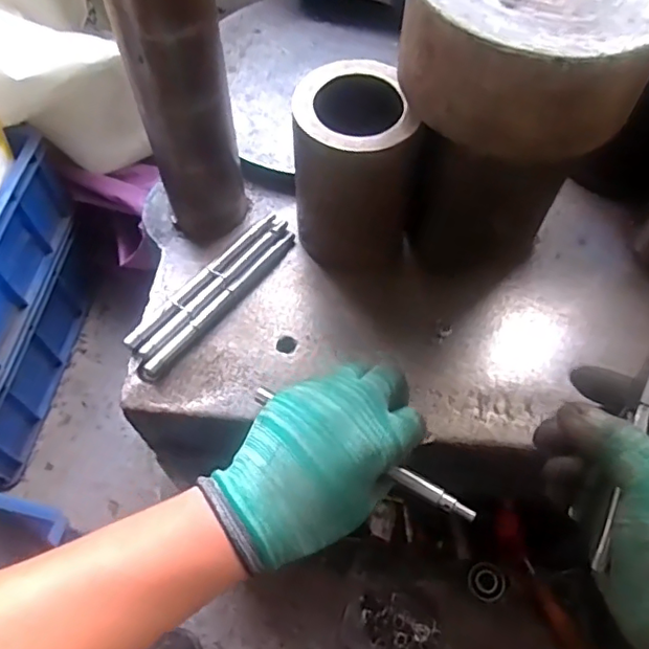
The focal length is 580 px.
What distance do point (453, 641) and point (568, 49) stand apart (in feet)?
2.298

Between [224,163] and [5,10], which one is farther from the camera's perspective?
[5,10]

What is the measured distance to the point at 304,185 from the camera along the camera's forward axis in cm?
43.4

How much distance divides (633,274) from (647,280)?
1.1cm

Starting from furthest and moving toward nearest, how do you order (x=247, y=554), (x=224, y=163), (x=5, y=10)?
(x=5, y=10) → (x=224, y=163) → (x=247, y=554)

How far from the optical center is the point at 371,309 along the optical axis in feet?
1.573

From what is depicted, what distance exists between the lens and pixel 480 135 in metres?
0.342

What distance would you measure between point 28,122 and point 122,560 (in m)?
0.664

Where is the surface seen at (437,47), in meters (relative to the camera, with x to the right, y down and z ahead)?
(0.061, -0.150, 0.318)

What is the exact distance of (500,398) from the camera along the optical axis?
432mm

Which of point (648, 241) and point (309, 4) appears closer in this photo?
point (648, 241)

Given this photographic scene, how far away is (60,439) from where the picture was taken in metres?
0.867

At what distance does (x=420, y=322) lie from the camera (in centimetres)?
48.1

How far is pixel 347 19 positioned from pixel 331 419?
0.459 metres

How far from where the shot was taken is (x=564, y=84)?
298 millimetres

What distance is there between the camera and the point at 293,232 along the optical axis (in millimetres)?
498

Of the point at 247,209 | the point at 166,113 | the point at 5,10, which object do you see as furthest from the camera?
the point at 5,10

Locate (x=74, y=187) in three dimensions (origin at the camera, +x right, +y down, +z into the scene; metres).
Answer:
(-0.362, -0.198, 0.848)

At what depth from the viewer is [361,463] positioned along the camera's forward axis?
334 mm

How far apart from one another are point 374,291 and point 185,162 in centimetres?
17.8

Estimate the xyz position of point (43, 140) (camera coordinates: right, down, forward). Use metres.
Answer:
(-0.375, -0.245, 0.780)

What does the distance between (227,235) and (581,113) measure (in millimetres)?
292

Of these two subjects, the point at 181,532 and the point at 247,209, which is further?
the point at 247,209
